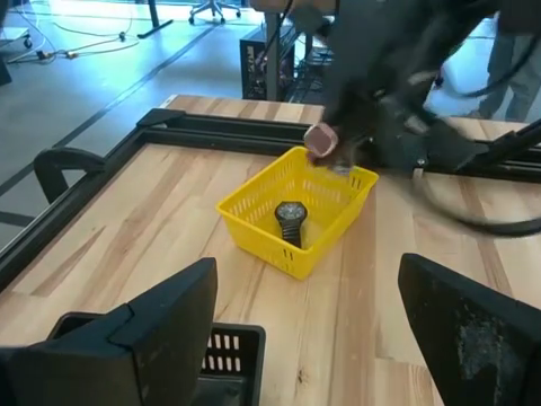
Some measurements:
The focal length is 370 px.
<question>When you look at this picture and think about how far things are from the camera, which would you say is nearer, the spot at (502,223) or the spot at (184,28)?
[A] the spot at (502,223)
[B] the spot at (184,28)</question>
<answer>[A]</answer>
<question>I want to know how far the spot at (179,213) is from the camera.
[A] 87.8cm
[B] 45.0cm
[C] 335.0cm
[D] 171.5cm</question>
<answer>[B]</answer>
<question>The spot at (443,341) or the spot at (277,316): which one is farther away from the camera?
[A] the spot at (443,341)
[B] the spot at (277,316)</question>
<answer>[B]</answer>
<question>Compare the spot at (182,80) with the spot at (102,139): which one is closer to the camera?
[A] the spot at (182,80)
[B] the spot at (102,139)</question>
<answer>[B]</answer>
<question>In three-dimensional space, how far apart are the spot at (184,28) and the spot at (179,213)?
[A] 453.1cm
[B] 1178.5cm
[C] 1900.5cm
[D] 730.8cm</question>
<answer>[A]</answer>
